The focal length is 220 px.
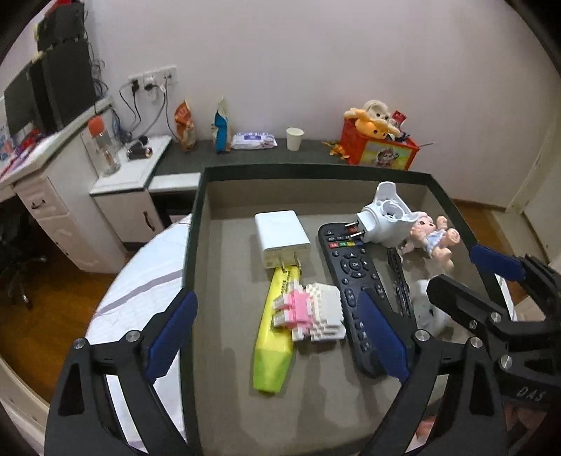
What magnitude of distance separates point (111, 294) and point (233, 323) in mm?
130

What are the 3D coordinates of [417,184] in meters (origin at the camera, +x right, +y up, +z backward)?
(0.186, 0.061, -0.234)

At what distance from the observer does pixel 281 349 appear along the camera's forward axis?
0.434 feet

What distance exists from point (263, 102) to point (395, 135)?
592 mm

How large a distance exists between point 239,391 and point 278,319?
66mm

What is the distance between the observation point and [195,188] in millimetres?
735

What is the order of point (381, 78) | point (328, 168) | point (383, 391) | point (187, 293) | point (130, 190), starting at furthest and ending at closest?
point (381, 78)
point (130, 190)
point (328, 168)
point (383, 391)
point (187, 293)

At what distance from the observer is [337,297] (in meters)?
0.149

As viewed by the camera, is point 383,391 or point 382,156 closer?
point 383,391

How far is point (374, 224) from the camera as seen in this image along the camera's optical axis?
18.7cm

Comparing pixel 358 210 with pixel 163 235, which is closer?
pixel 163 235

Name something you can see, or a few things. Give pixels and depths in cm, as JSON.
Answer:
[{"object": "black remote", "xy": [351, 280], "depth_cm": 17.2}, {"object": "red toy box", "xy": [380, 147], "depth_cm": 79.4}, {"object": "dark shelf", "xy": [252, 154], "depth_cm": 87.1}, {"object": "paper cup", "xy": [294, 138], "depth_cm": 86.8}, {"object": "white charger", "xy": [280, 235], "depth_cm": 18.0}, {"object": "yellow highlighter", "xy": [275, 336], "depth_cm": 13.8}]

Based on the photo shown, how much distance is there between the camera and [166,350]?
2.77 inches

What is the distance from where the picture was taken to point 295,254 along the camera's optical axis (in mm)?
175

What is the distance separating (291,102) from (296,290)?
0.947m

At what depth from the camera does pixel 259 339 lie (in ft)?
0.451

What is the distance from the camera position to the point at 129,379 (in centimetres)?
4.5

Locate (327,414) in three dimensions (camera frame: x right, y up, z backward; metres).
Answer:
(0.039, -0.136, -0.114)
